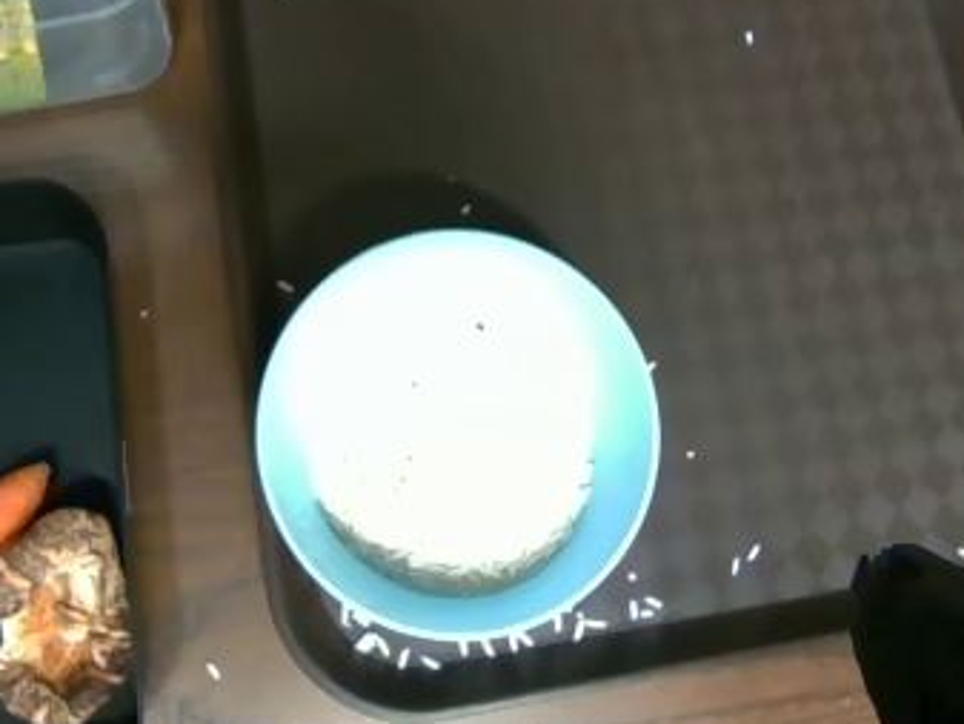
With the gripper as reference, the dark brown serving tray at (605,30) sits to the right.
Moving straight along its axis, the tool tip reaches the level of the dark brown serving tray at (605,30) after 11.5 inches.
